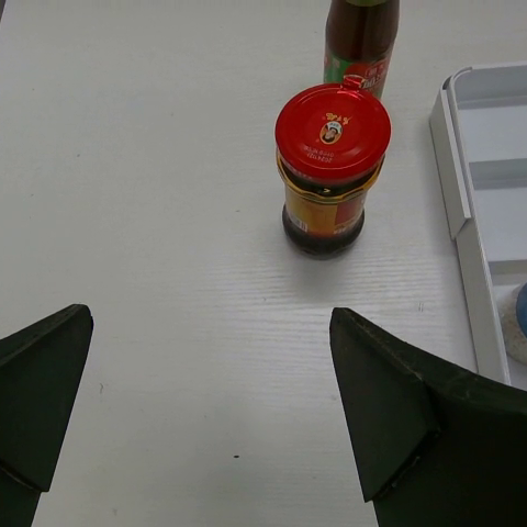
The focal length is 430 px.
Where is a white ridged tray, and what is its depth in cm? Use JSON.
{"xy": [506, 123], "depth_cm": 36.7}
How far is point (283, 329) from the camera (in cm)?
34.8
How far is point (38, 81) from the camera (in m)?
0.487
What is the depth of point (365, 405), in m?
0.112
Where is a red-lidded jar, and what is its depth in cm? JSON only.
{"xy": [333, 129], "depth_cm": 24.6}
